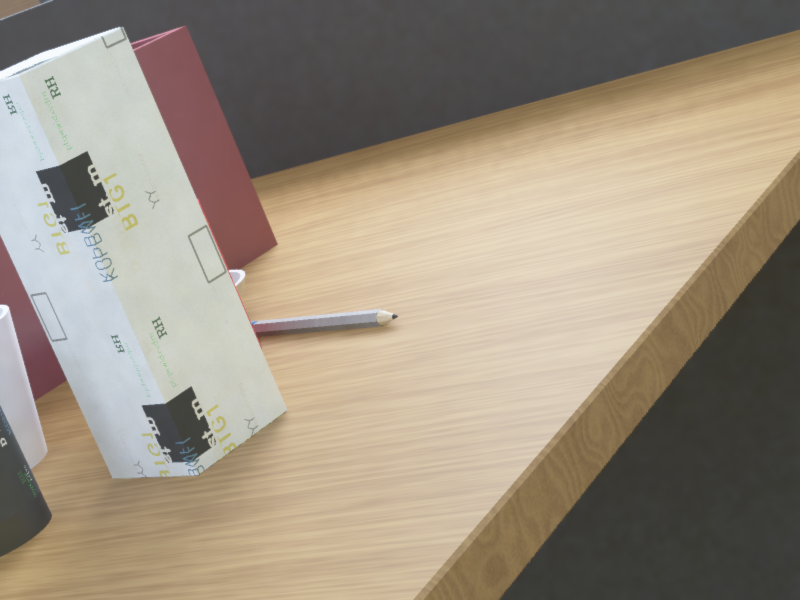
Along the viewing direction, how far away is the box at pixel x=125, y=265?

84.2 cm

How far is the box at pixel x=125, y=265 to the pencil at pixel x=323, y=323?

19.6 cm

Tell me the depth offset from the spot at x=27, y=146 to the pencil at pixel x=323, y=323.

18.7 cm

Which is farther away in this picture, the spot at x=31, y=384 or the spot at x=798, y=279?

the spot at x=798, y=279

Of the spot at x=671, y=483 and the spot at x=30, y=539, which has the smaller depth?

the spot at x=30, y=539

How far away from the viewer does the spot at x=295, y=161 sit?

158.4 cm

